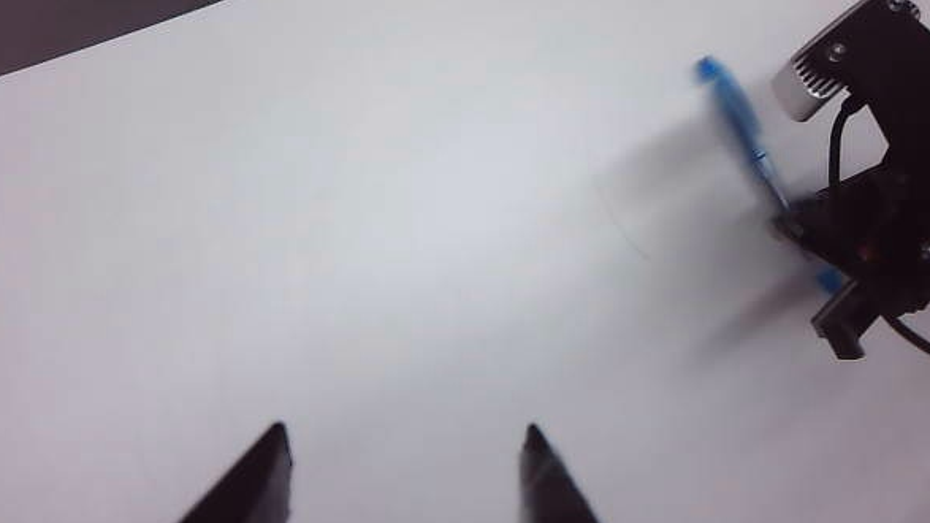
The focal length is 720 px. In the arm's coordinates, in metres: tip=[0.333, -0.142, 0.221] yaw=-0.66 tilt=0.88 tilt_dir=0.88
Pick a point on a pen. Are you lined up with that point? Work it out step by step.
Pen: at (739, 132)
Going straight down, the gripper lands at: (424, 446)
Error right in the image ≈ 0.170 m
Error up in the image ≈ 0.171 m
Image right, in the arm's axes = (cos(yaw), sin(yaw)) = (cos(-0.66), sin(-0.66)) = (0.790, -0.613)
Image up, in the arm's axes = (-sin(yaw), cos(yaw)) = (0.613, 0.790)
Move = error right · image right + error up · image up = 0.170 · (0.790, -0.613) + 0.171 · (0.613, 0.790) = (0.239, 0.031) m
New position = tip + move = (0.333, -0.142) + (0.239, 0.031) = (0.572, -0.111) m
Distance to move = √(0.239² + 0.031²) = 0.241 m
Lined up (within 0.02 m)? 0.241 ≥ 0.02, so no
